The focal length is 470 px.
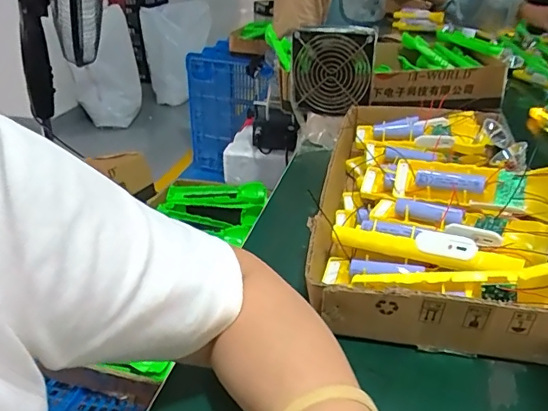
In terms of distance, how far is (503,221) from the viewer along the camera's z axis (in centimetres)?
42.2

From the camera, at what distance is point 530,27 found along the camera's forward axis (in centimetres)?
131.5

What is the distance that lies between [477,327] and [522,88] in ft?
3.044

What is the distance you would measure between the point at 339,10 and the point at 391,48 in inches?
10.10

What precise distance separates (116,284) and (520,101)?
1.113 meters

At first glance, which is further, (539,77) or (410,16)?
(410,16)

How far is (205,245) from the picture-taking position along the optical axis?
30.4cm

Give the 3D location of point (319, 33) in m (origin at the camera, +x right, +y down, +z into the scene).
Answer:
(0.067, -0.254, 0.693)

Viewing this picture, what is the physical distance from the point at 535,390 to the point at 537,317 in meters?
0.062

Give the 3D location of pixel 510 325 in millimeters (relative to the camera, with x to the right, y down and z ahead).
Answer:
(177, 90, 344)

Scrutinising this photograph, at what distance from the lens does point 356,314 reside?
36.8 centimetres

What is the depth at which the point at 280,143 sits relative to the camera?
109.9 cm

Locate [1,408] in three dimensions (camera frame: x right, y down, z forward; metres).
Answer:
(-0.113, 0.084, 0.202)

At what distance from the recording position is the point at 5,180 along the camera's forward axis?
20.5 cm

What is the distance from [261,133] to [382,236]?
72.4cm

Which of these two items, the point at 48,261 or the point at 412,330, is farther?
the point at 412,330

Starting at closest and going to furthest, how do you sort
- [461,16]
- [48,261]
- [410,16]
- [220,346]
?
1. [48,261]
2. [220,346]
3. [461,16]
4. [410,16]

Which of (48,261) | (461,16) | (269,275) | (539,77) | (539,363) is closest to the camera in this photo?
(48,261)

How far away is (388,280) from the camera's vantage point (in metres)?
0.375

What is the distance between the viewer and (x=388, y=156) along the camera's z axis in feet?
1.896

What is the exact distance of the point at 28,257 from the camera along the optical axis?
0.210 meters

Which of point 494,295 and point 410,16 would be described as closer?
point 494,295

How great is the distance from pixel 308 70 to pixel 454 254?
0.420m
